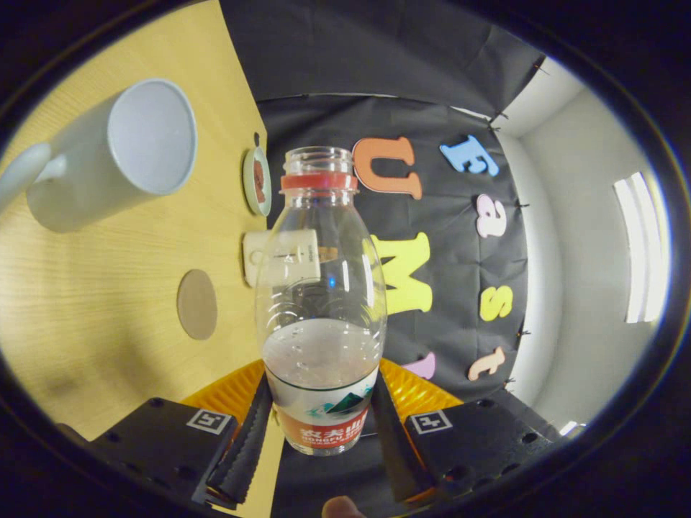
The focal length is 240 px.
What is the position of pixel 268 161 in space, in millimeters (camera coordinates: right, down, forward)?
(-281, -430, 793)

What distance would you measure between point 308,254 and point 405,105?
1350 millimetres

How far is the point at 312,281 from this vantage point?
0.088 m

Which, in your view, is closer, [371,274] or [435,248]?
[371,274]

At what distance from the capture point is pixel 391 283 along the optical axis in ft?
2.862

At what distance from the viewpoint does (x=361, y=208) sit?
86.4cm

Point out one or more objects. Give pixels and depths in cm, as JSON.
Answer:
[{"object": "uncapped bottle", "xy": [321, 303], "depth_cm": 8.7}]

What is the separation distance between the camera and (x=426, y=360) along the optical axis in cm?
89.7

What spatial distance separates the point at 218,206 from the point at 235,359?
0.309m

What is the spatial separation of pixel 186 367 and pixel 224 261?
0.720ft

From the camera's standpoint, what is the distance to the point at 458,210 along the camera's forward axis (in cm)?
99.1

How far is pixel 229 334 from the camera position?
336mm

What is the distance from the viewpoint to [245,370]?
111 mm

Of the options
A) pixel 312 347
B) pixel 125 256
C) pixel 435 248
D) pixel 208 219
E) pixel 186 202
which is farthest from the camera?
pixel 435 248

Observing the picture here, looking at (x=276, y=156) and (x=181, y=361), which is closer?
(x=181, y=361)

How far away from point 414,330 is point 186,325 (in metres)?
0.845

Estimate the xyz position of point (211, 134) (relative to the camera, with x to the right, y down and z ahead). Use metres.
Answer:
(-0.243, -0.274, 0.331)

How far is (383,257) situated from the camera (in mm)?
870
